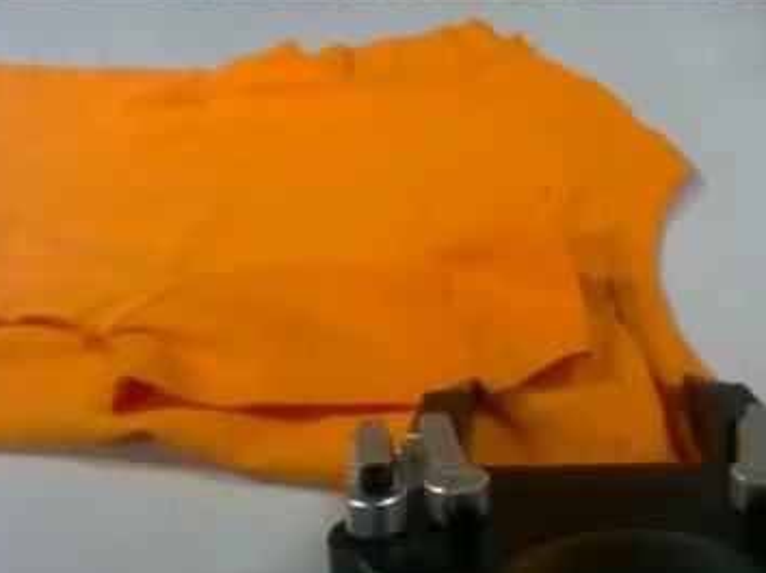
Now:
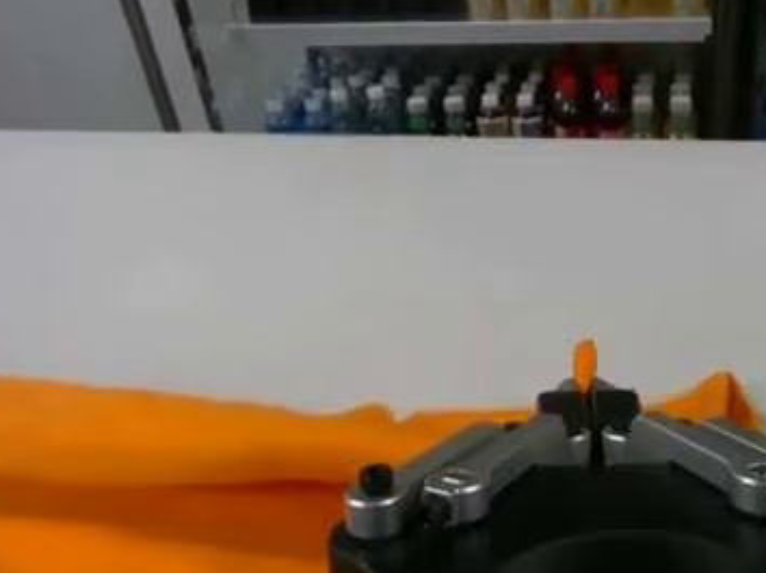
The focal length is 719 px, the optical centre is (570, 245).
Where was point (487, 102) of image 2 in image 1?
hidden
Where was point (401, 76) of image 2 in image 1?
out of view
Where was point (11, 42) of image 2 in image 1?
out of view
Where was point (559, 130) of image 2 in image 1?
hidden
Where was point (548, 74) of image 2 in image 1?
out of view
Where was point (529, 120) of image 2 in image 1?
hidden
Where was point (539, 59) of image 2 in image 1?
out of view
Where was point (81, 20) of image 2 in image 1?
out of view
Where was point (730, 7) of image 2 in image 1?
out of view
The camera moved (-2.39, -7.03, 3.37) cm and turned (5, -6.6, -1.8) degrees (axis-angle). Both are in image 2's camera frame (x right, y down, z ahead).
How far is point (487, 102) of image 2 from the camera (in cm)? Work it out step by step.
In image 1: hidden, so can't triangulate
Estimated depth ≈ 133.9 cm
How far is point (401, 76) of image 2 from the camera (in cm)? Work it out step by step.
In image 1: out of view, so can't triangulate
Estimated depth ≈ 148.8 cm
